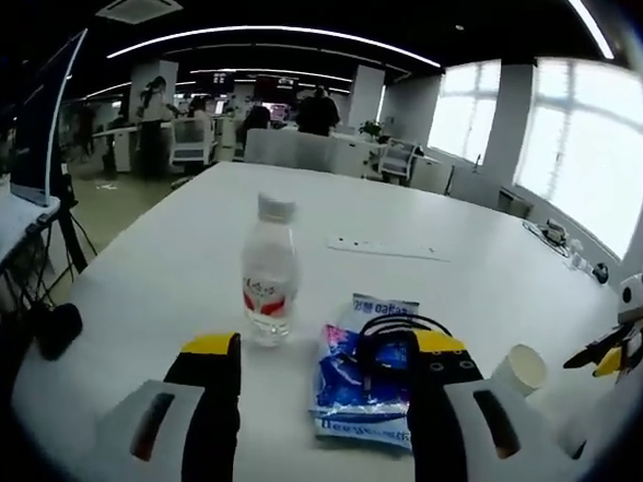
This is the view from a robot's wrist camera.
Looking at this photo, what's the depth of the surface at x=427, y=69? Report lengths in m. 3.674
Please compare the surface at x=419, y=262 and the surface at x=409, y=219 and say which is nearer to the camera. surface at x=419, y=262
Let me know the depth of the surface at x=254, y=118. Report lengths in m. 2.083
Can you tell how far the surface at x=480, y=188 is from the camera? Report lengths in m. 1.302
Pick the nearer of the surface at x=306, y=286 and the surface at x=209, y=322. surface at x=209, y=322
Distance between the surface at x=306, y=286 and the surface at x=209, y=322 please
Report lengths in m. 0.154
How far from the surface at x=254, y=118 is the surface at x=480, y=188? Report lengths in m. 2.170
